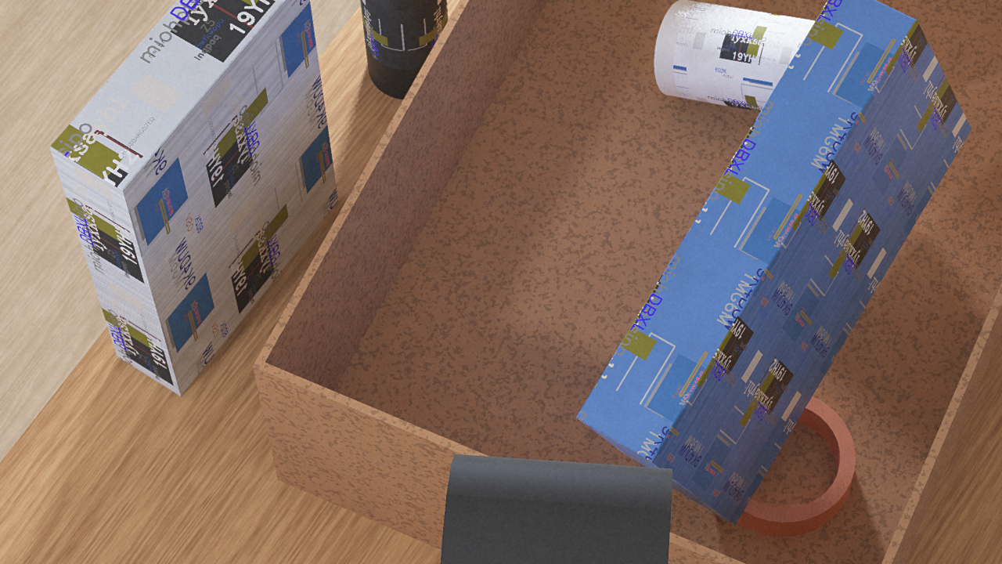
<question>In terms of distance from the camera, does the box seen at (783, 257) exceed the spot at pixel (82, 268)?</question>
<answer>no</answer>
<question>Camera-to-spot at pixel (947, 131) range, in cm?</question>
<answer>approximately 171 centimeters</answer>
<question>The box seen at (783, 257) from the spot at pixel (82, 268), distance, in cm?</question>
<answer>approximately 137 centimeters</answer>
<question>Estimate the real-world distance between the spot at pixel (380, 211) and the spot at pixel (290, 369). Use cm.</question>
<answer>approximately 13 centimeters</answer>
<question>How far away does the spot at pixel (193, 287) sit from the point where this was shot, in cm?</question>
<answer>approximately 173 centimeters</answer>
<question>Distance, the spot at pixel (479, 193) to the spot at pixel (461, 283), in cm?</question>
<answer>approximately 7 centimeters</answer>
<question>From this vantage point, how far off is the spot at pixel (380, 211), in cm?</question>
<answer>approximately 174 centimeters</answer>
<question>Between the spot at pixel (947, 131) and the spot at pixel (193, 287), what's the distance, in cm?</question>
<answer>approximately 50 centimeters</answer>
